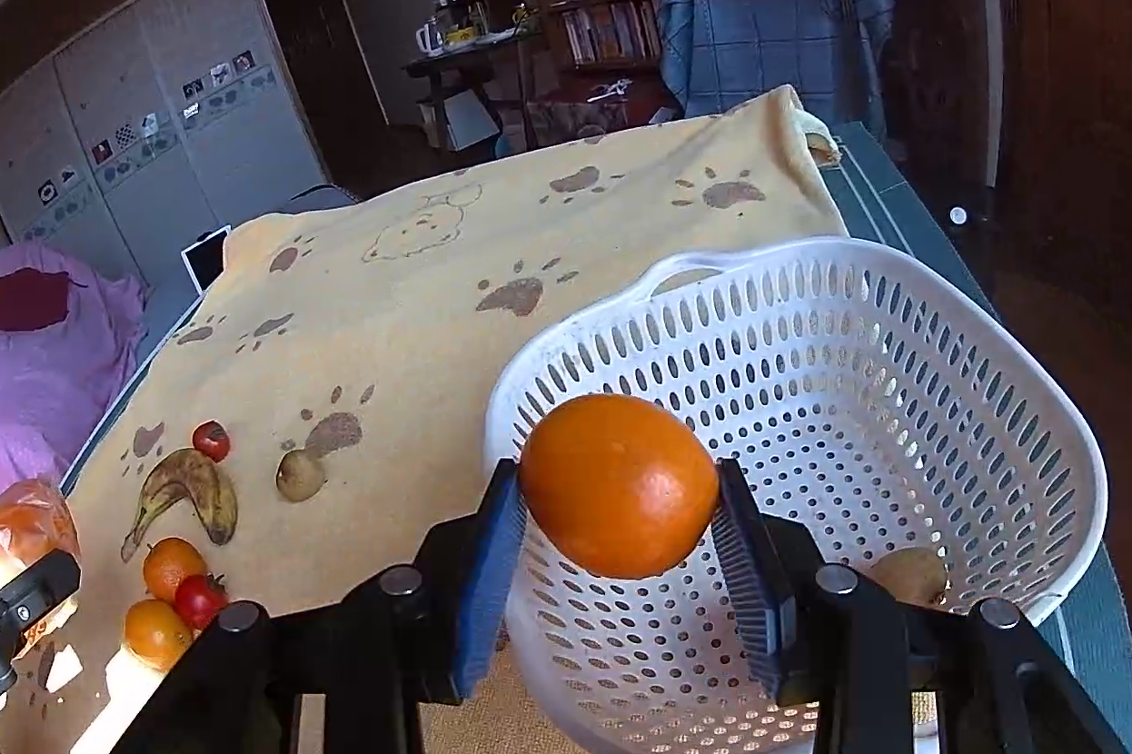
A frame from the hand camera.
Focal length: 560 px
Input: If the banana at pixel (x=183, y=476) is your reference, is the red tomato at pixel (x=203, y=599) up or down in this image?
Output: down
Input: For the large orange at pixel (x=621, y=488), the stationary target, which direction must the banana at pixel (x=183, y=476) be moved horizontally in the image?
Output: right
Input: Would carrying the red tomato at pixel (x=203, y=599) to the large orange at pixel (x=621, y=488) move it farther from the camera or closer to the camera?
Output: closer
